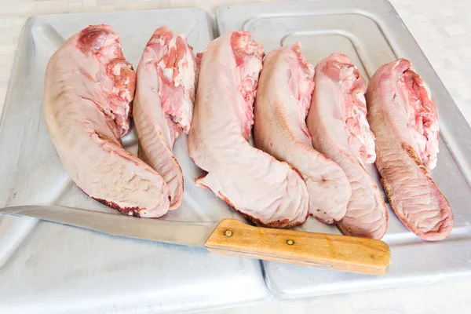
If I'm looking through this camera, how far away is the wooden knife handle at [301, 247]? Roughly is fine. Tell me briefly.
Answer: Looking through the camera, the wooden knife handle at [301, 247] is about 42 cm away.
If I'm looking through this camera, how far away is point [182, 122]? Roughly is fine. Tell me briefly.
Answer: Looking through the camera, point [182, 122] is about 49 cm away.
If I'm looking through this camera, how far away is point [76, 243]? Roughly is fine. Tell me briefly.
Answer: Looking through the camera, point [76, 243] is about 44 cm away.
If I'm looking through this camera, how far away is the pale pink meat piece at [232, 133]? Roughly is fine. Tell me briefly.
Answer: Looking through the camera, the pale pink meat piece at [232, 133] is about 46 cm away.
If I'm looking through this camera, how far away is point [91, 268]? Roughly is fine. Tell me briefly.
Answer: Looking through the camera, point [91, 268] is about 43 cm away.
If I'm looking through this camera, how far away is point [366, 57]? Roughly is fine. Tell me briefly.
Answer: Looking through the camera, point [366, 57] is about 61 cm away.
